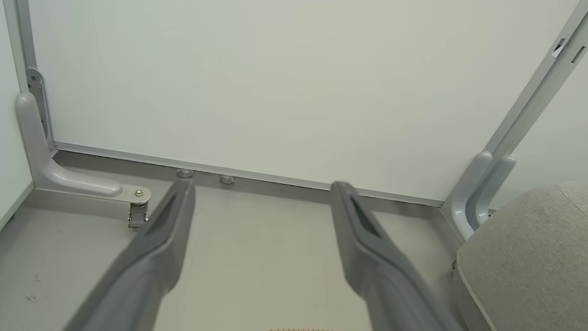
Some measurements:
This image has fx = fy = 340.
How far off is the surface at 297,91 from whoever took this picture?
=> 710 millimeters.
camera to the surface at 423,7 distance pls
=> 657 millimeters.
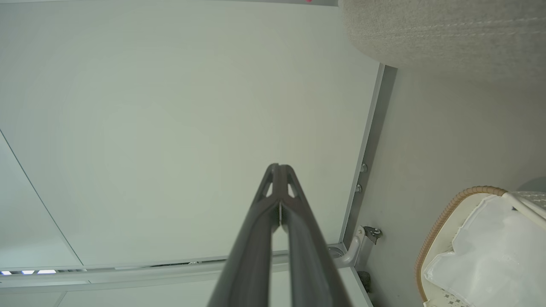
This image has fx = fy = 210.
How far off is the surface at 367,154 from whoever took this picture?
=> 824 millimeters.
camera to the surface at 348,99 distance pls
=> 676 millimeters.
